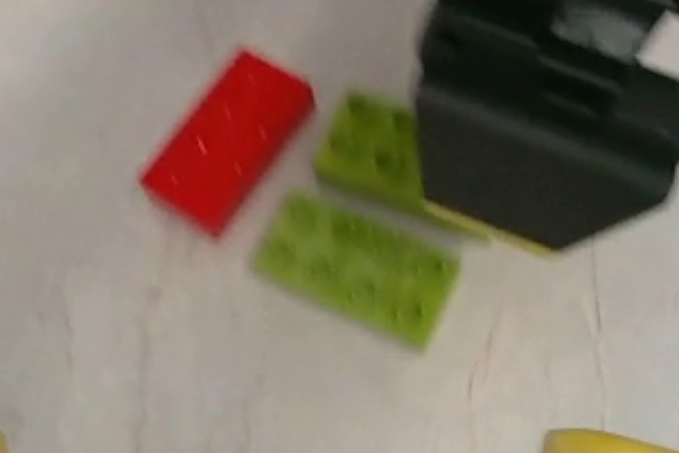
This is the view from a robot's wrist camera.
Looking at the image, the lime green lego at (337, 258) is positioned relative to the red lego at (231, 138) in this vertical direction: down.
The lime green lego at (337, 258) sits, compared with the red lego at (231, 138), to the right in the photo.
